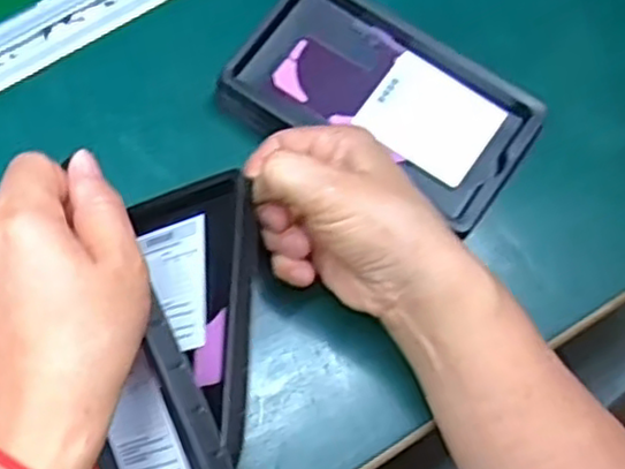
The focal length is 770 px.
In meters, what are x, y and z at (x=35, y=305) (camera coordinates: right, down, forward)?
(-0.102, 0.026, 0.271)

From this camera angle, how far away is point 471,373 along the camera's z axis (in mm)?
369

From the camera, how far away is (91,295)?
27.7 centimetres

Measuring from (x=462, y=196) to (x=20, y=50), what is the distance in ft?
0.91

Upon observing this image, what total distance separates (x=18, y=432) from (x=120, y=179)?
0.20 meters

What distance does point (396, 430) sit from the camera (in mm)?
406

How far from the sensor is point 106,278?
282 millimetres

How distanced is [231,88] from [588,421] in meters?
0.25

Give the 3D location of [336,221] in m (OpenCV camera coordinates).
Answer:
(0.009, -0.005, 0.355)

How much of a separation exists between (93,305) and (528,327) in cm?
20.2

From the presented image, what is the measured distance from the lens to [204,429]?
0.31 metres

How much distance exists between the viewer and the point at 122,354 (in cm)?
28.0

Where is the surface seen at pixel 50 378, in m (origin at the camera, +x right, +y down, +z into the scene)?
(-0.096, 0.052, 0.268)

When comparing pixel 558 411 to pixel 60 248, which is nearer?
pixel 60 248

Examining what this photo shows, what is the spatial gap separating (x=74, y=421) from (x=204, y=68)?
0.852 feet

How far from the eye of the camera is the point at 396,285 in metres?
0.37

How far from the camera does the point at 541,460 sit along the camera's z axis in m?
0.36

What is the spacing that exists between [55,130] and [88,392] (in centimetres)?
22.4

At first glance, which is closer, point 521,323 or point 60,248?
point 60,248

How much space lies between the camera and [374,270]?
1.199 ft
